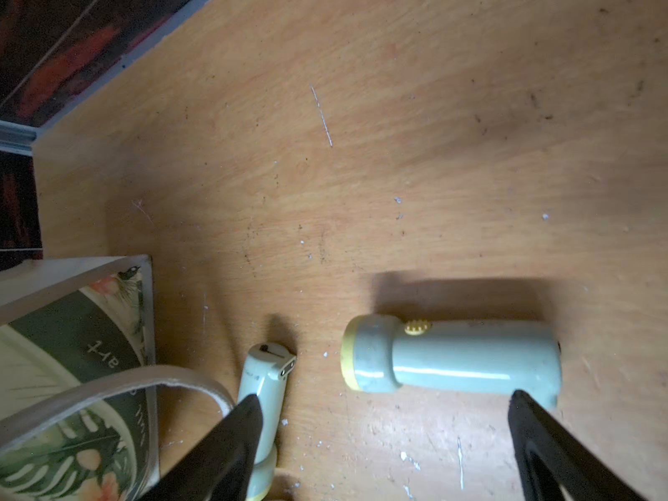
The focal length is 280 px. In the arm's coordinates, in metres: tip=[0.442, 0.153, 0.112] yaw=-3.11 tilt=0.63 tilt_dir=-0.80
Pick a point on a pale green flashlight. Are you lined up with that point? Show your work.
Pale green flashlight: pixel (450, 359)
Where the gripper would land, going straight down: (436, 349)
Offset right in the image ≈ 0.008 m
Offset up in the image ≈ -0.003 m
Image right, in the arm's axes = (cos(yaw), sin(yaw)) = (cos(-3.11), sin(-3.11)) = (-1.000, -0.032)
Image up, in the arm's axes = (-sin(yaw), cos(yaw)) = (0.032, -1.000)
Move = offset right × image right + offset up × image up = 0.008 × (-1.000, -0.032) + (-0.003) × (0.032, -1.000) = (-0.008, 0.003) m
Target = tip + move = (0.442, 0.153) + (-0.008, 0.003) = (0.434, 0.156) m
Distance to move = √((-0.008)² + 0.003²) = 0.009 m
Lined up (within 0.02 m)? 0.009 < 0.02, so yes
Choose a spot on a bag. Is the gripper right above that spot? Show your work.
Bag: pixel (60, 346)
Where the gripper would land, going straight down: (436, 349)
Offset right in the image ≈ -0.294 m
Offset up in the image ≈ -0.026 m
Image right, in the arm's axes = (cos(yaw), sin(yaw)) = (cos(-3.11), sin(-3.11)) = (-1.000, -0.032)
Image up, in the arm's axes = (-sin(yaw), cos(yaw)) = (0.032, -1.000)
Move = offset right × image right + offset up × image up = -0.294 × (-1.000, -0.032) + (-0.026) × (0.032, -1.000) = (0.293, 0.035) m
Target = tip + move = (0.442, 0.153) + (0.293, 0.035) = (0.735, 0.188) m
Distance to move = √(0.293² + 0.035²) = 0.295 m
Lined up (within 0.02 m)? 0.295 ≥ 0.02, so no
